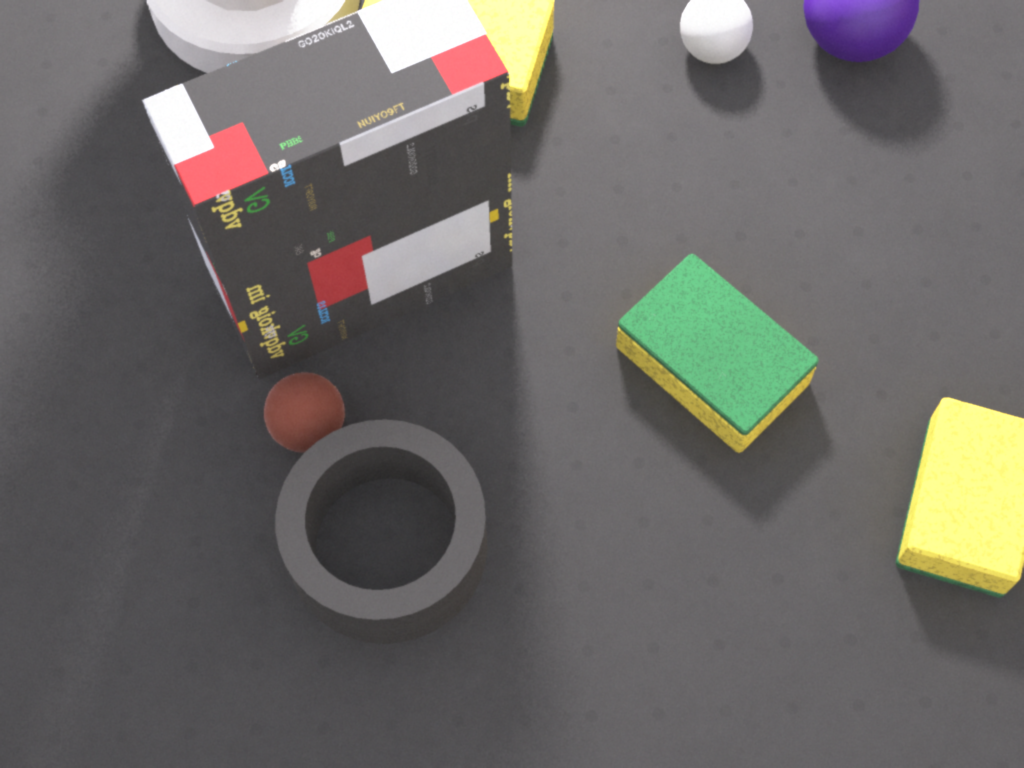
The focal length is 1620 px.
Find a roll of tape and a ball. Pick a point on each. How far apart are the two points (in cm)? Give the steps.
Roll of tape: pixel (356, 467), depth ≈ 84.7 cm
Ball: pixel (303, 410), depth ≈ 84.4 cm
Offset across the image ≈ 4.0 cm
Depth offset = 84.7 - 84.4 = 0.3 cm
Straight-line distance = √(offset across the image² + depth offset²) = √(4.0² + 0.3²) = 4.0 cm
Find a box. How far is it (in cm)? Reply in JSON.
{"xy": [345, 174], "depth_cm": 75.4}
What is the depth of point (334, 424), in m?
0.85
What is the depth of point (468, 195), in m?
0.83
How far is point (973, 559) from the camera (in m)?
0.82
